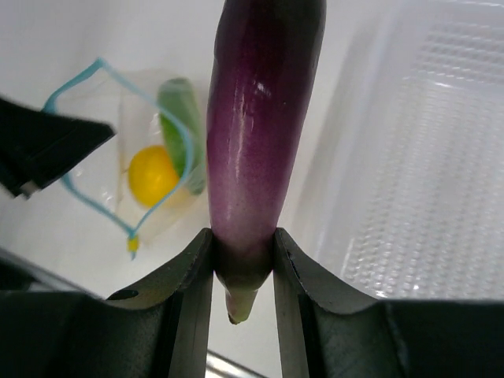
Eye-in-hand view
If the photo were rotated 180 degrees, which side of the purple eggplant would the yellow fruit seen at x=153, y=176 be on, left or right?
Right

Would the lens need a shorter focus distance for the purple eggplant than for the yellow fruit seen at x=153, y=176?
Yes

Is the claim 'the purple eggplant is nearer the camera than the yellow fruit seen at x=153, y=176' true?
Yes

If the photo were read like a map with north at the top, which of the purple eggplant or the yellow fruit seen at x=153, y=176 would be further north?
The purple eggplant

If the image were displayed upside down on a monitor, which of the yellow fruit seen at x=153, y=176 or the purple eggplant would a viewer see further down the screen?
The purple eggplant

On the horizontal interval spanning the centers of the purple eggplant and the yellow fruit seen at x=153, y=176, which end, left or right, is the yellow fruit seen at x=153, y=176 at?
Left

